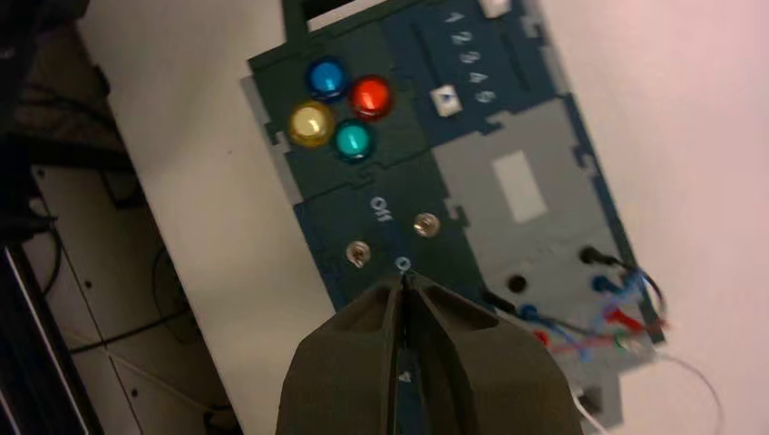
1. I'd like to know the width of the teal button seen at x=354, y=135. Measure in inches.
around 1.0 inches
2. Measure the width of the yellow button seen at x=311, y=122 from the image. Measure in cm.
around 3.0 centimetres
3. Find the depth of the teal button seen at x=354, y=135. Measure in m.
around 0.268 metres
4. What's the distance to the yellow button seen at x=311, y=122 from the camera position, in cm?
around 26.9 centimetres
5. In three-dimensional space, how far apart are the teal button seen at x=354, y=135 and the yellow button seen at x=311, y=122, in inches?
around 1.2 inches
